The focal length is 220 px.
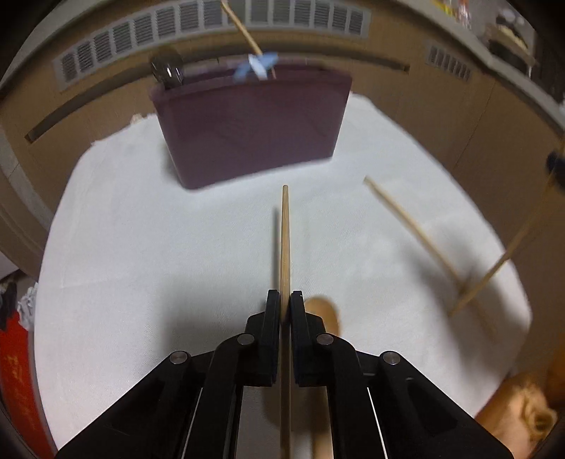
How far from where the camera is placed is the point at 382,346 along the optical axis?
5.06 inches

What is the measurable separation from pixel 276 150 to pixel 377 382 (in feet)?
0.664

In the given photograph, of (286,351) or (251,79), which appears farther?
(251,79)

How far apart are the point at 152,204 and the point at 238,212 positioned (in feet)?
0.304

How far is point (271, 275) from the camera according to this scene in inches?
6.18

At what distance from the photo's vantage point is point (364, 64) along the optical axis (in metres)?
0.326

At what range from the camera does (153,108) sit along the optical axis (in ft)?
0.935

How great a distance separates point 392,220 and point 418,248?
0.125 ft

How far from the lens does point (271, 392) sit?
0.110 meters

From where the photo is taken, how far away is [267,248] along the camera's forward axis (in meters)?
0.170

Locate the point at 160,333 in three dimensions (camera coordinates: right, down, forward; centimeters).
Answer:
(-8.7, 6.7, 12.5)

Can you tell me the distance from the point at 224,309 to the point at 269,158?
0.483ft

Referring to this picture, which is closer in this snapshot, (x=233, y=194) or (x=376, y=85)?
(x=233, y=194)

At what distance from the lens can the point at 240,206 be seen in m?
0.193

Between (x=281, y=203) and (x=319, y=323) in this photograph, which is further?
(x=281, y=203)

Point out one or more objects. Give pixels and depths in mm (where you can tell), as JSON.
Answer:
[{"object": "wooden spoon bowl", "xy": [323, 314]}, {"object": "wooden chopstick", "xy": [285, 240], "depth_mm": 157}, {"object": "purple caddy", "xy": [253, 131], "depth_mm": 173}]

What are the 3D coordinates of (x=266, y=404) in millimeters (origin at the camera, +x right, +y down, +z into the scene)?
(-10, 103, 105)

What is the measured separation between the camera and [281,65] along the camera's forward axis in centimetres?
18.8
